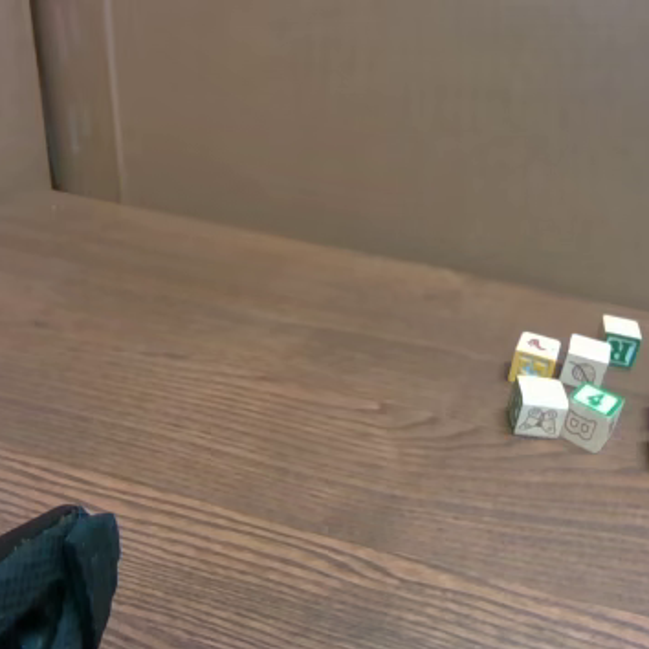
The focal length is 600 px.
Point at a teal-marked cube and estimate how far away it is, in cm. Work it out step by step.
Position in the image: (620, 329)
Endpoints: (621, 318), (621, 367)
Size in pixels = 367 - 318 = 49 px
Actual size: about 4.1 cm
Depth = focal length * actual size / size in pixels = 600 * 4.1 / 49 = 50.2 cm
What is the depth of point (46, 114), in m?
0.736
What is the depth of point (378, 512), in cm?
32.6
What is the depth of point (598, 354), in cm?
44.6
